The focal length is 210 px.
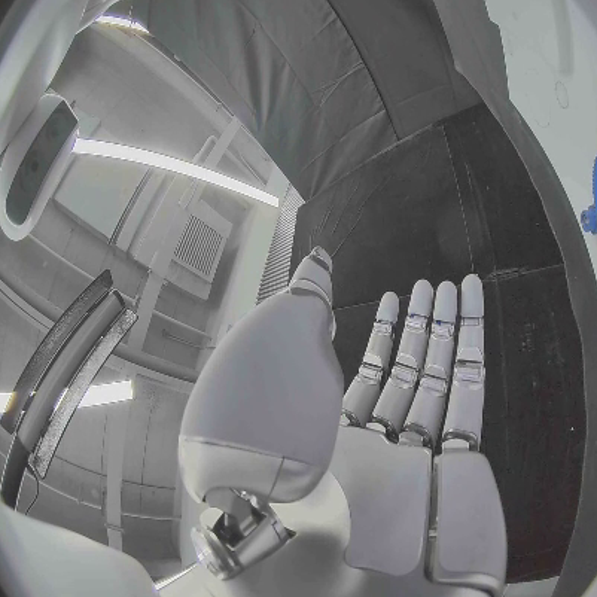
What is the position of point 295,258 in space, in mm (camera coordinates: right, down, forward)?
(-20, -193, 1208)

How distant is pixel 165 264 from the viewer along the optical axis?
5.217 ft

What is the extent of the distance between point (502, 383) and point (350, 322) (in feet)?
1.890

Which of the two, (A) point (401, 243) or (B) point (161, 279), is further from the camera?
(B) point (161, 279)

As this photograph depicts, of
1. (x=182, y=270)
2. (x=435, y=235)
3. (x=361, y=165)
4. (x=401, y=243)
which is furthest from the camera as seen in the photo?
(x=182, y=270)

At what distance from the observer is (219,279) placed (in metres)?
2.087

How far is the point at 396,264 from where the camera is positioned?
2.307ft

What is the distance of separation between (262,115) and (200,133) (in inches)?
56.09

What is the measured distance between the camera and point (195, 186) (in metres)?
1.767

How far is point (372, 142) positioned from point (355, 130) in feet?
0.355

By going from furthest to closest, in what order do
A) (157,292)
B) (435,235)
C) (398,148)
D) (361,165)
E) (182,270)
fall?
(182,270), (157,292), (361,165), (398,148), (435,235)

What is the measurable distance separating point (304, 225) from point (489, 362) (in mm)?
1106

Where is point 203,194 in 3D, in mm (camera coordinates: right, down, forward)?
(-1034, -886, 1961)

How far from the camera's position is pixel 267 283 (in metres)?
1.430

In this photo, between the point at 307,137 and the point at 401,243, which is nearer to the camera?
the point at 401,243

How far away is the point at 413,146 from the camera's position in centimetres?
75.5

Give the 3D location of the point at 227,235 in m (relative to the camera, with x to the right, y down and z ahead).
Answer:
(-0.789, -0.546, 2.130)

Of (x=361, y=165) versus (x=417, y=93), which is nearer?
(x=417, y=93)

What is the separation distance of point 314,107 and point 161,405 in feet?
7.297

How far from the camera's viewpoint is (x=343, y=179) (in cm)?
108.2

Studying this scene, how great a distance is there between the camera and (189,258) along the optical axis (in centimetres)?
184.5

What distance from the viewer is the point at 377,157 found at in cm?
91.8

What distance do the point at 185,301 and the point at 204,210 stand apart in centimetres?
76.4
